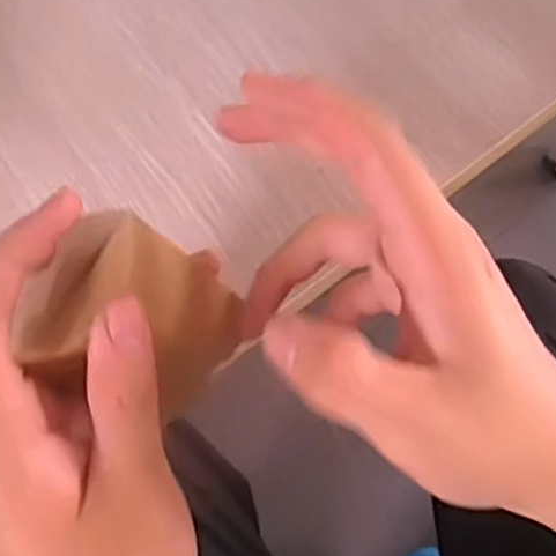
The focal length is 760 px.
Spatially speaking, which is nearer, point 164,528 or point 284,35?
point 164,528

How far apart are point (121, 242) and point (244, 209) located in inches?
4.25

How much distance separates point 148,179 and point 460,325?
172mm

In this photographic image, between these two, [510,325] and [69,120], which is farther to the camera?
[69,120]

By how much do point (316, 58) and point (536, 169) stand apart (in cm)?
79.1

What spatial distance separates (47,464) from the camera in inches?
8.60

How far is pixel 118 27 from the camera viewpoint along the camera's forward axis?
0.357m

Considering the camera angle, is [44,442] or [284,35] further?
[284,35]

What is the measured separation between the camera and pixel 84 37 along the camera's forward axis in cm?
35.7

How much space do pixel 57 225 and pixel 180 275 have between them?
0.146 ft

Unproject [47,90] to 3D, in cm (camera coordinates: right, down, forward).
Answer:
(-10.7, -8.8, 35.2)

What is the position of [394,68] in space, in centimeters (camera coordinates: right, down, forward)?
(5.5, -9.8, 34.3)

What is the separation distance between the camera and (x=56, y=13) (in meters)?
0.361

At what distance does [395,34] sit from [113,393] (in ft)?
0.723

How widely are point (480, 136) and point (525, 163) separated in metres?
0.773

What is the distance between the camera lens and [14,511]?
0.215 meters

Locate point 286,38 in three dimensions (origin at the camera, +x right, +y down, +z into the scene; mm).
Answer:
(4, -114, 351)

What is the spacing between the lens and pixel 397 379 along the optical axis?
21.0 cm

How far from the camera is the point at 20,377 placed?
222 mm

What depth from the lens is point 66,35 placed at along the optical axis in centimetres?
35.8

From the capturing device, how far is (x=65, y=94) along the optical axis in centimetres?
35.0
